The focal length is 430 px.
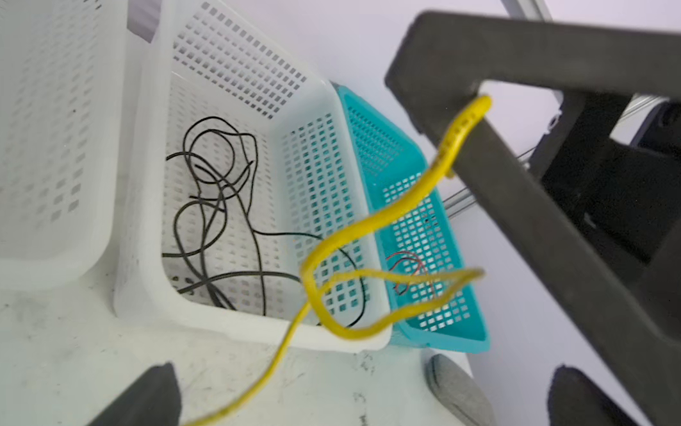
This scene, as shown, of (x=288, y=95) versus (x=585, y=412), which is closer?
(x=585, y=412)

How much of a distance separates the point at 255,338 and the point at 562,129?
9.44 inches

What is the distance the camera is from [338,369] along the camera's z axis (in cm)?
52.9

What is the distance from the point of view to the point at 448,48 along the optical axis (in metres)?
0.072

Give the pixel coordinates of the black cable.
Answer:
(217,221)

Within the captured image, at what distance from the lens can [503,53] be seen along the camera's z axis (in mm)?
70

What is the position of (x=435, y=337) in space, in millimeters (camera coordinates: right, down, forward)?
(112, 129, 516)

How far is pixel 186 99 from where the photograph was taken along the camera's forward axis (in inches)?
19.62

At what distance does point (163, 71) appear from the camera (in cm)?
33.8

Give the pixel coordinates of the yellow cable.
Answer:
(384, 221)

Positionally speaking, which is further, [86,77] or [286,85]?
[286,85]

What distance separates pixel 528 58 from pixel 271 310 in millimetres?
432

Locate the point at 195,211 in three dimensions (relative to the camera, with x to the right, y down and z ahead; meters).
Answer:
(-0.142, -0.005, 0.444)

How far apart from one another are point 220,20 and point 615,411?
0.499 m

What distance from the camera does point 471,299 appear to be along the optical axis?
0.674 meters

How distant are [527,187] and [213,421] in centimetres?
37.2

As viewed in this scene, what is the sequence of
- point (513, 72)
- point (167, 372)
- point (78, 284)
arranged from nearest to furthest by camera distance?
point (513, 72) < point (167, 372) < point (78, 284)

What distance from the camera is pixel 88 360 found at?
0.327m

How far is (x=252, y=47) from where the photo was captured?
20.27 inches
